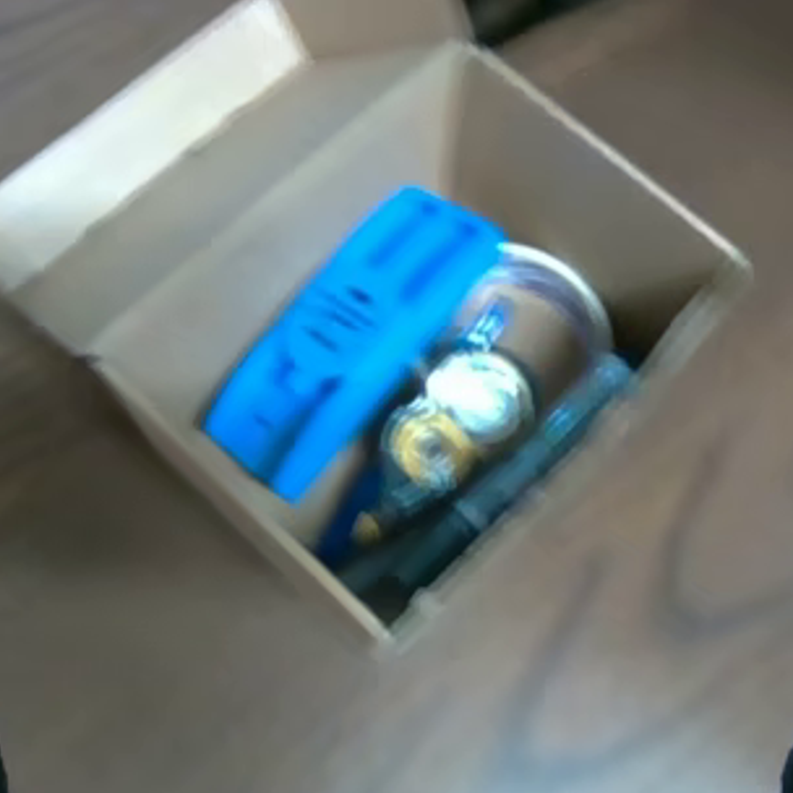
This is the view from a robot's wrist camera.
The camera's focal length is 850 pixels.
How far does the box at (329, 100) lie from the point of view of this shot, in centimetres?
The camera is 37.1 cm from the box at (329, 100).

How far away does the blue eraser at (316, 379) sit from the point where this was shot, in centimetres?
Estimated at 35.4 cm.

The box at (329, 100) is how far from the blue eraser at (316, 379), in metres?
It's about 0.125 m.

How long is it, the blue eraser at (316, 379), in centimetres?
around 14.5 cm

